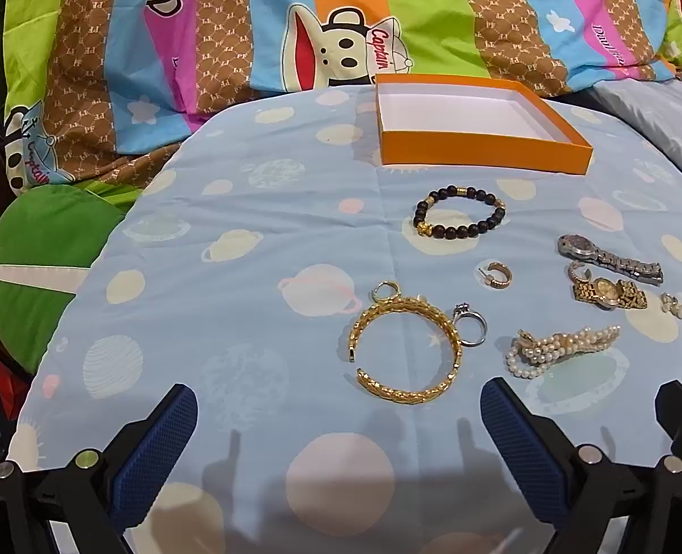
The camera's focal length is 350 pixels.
Prompt: Depth of the spot at (x=296, y=236) from the viewer? A rough figure will do. Say it as you would aloud.
Response: Twenty-four centimetres.

Prompt: Quick one: how much further out is the green cushion at (x=41, y=258) than the gold watch at (x=607, y=293)? A rough figure will do. Say it as you would aloud.
Response: Eighteen centimetres.

Prompt: At what distance from the camera does the spot at (x=325, y=311) appear? A rough figure will do. Say it as you would aloud.
Response: Twenty centimetres.

Prompt: Where along the depth axis is the empty orange box at (x=477, y=146), counting from the camera? A rough figure will do. Say it as you would aloud.
Response: Twenty-seven centimetres.

